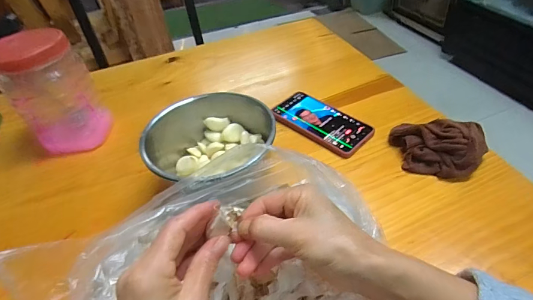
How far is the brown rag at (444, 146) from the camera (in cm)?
47.5
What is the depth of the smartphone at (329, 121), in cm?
54.4
